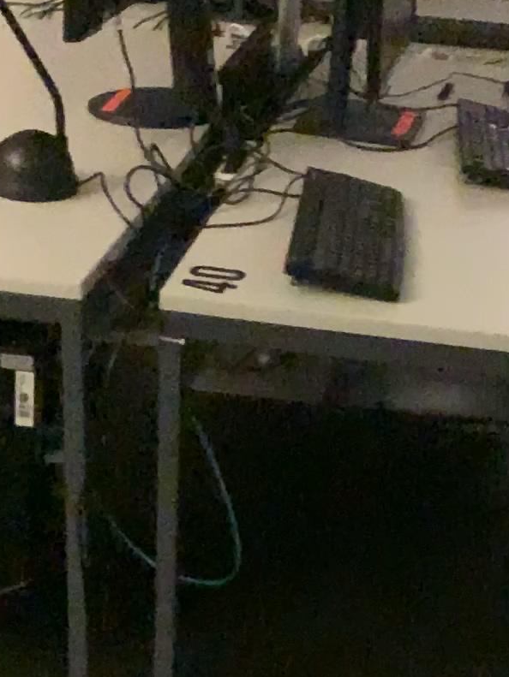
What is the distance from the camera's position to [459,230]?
218 cm

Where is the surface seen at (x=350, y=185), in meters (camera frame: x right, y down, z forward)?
(0.16, -0.25, 2.24)

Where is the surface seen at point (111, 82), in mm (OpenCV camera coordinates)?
(-292, -528, 2899)

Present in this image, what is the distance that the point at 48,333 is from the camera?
195 centimetres

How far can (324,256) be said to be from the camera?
1989 millimetres

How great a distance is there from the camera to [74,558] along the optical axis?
6.71 feet

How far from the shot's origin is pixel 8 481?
2094 millimetres

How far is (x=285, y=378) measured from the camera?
311 centimetres

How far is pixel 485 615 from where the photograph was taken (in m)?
2.47

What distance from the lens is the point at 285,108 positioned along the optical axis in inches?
109

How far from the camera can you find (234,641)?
93.2 inches
